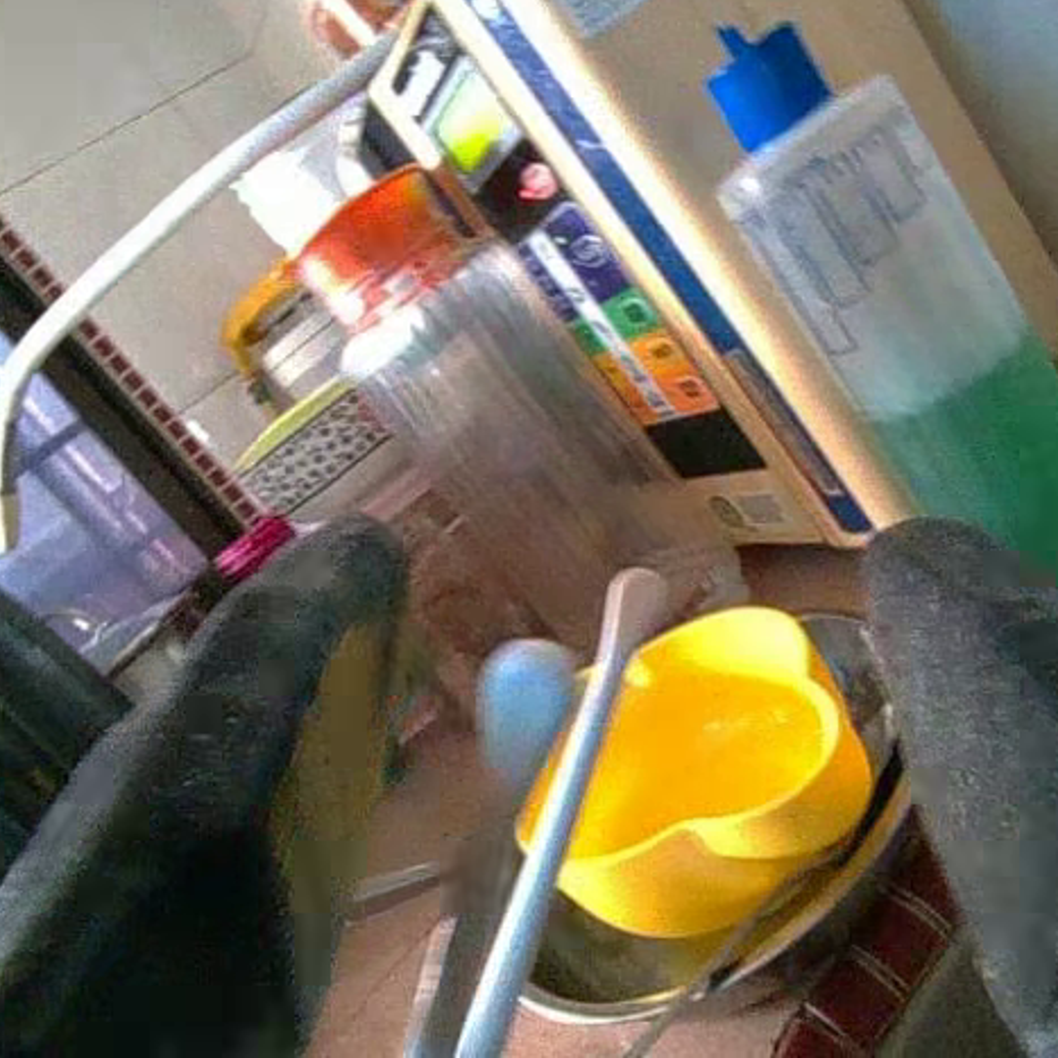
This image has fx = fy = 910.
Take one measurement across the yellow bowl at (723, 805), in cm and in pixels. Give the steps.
Real size ≈ 9.8 cm
Edges: (681, 936), (787, 614)
Size in the image = √((787 − 681)² + (936 − 614)²) = 339 px
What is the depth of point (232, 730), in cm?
6.2
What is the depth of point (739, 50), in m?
0.27
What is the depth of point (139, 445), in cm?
88.8
